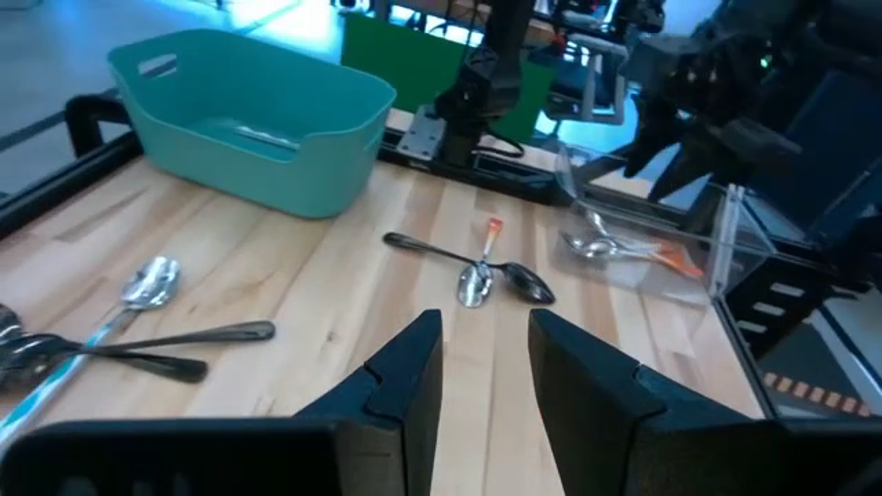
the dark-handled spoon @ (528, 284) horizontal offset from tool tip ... 7.8 centimeters to the right.
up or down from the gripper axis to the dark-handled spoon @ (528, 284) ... Down.
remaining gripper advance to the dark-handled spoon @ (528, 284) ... 34.7 centimeters.
